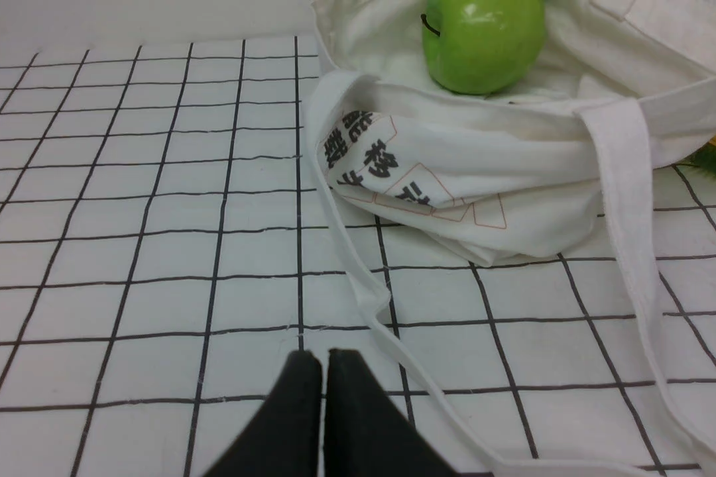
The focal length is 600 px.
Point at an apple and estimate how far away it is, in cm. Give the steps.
Pixel: (483, 34)
Opposite edges: (423, 47), (541, 47)
Apparent size = 541 − 423 = 118 px
Physical size ≈ 6.8 cm
Distance from the camera = focal length × physical size / apparent size = 600 × 6.8 / 118 = 34.6 cm
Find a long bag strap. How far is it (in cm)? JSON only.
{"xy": [616, 121], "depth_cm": 25.0}
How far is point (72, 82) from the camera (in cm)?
49.5
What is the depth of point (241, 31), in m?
0.549
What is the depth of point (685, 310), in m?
0.298
